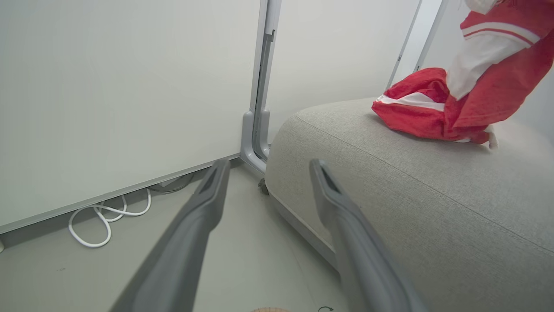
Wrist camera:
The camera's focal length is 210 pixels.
Check the photo: how much farther is pixel 210,288 than the seat at 433,208? Use centimeters.
15.5 centimeters behind.
Is the grey panel post at 259,108 at a shallower depth than the white partition panels at 130,86?
No.
Report the depth value at pixel 318,11. Use centimeters.
It's 72.3 centimeters away.
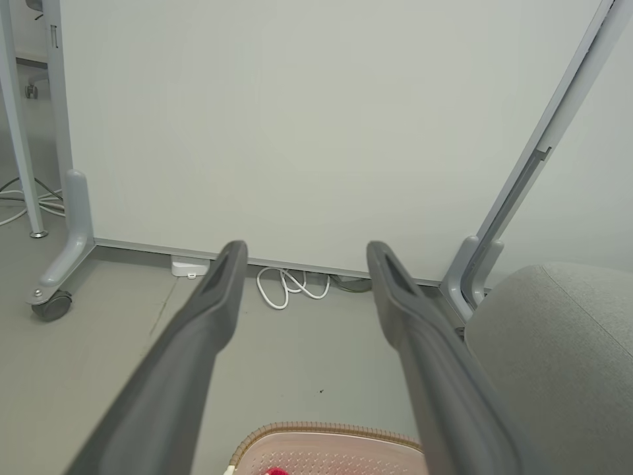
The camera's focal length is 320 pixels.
Check the photo: how much farther is pixel 350,284 than pixel 318,328? Use centimeters.
15.9 centimeters behind.
Is pixel 326,375 at a shallower depth than pixel 436,232?
Yes.
Report the depth value at pixel 385,198. Use centimeters.
It's 76.0 centimeters away.
